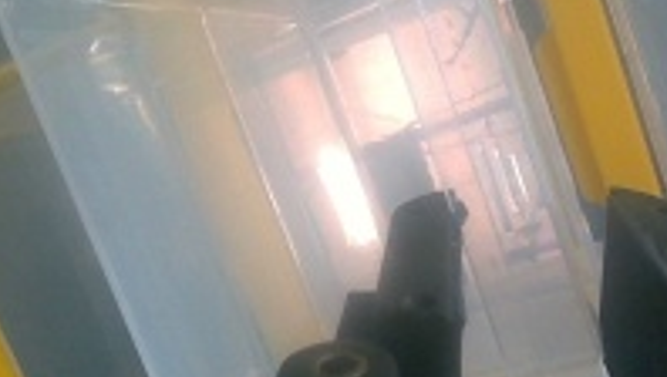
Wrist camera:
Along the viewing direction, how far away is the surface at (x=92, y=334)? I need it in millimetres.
220 mm
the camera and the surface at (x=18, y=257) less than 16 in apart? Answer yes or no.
yes
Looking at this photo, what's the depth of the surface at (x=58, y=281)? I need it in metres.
0.220 m
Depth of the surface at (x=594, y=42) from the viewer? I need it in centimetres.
15.6 cm
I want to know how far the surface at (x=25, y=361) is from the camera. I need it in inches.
9.1 in
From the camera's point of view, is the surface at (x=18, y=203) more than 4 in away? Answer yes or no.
yes
